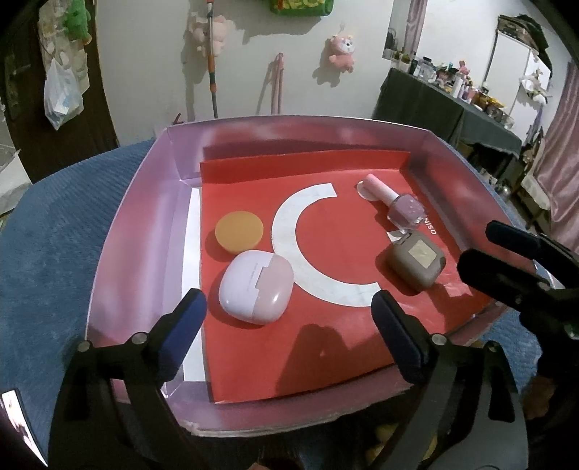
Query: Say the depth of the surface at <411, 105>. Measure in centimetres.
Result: 106.7
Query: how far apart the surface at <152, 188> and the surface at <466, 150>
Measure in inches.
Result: 88.1
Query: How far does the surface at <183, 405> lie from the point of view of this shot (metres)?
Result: 0.095
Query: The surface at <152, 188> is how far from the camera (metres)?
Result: 0.159
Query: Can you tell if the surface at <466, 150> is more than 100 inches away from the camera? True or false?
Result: false
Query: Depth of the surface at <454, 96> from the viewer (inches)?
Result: 36.5
